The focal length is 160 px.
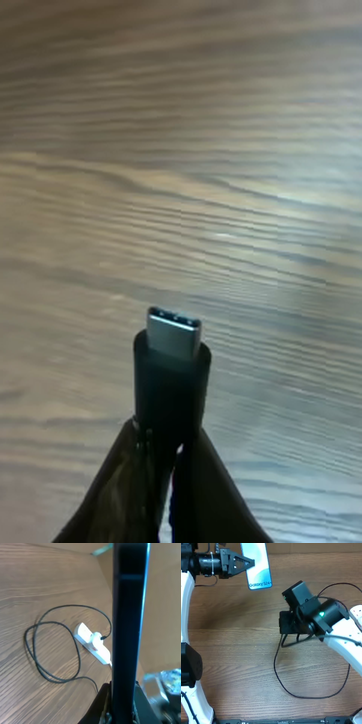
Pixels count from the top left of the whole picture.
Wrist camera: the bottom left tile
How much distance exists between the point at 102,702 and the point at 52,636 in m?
0.449

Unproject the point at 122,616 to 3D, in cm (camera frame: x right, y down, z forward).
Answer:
(1.0, -0.6, 5.2)

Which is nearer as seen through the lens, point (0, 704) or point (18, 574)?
point (0, 704)

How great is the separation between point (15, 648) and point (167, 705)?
0.346 meters

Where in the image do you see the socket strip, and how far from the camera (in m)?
[92, 641], 0.585 m

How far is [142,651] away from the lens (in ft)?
3.377

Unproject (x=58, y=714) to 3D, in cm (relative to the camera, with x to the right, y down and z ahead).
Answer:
(-8.3, 21.2, 44.2)

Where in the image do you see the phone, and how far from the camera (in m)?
[126,618], 0.052 m

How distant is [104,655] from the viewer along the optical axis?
2.159 ft

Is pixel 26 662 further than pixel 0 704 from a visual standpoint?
Yes

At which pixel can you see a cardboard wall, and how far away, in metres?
(180, 603), 0.836 metres

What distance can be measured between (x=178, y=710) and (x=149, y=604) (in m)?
0.810

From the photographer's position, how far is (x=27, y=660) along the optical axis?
420 millimetres

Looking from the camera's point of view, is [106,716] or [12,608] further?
[12,608]

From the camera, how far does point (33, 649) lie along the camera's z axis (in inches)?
17.35

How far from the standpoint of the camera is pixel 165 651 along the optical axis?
0.964 metres

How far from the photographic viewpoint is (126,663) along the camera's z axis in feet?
0.196

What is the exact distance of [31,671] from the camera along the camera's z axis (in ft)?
1.378

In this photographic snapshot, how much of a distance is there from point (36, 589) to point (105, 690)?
48.3cm

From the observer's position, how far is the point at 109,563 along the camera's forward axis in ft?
3.088
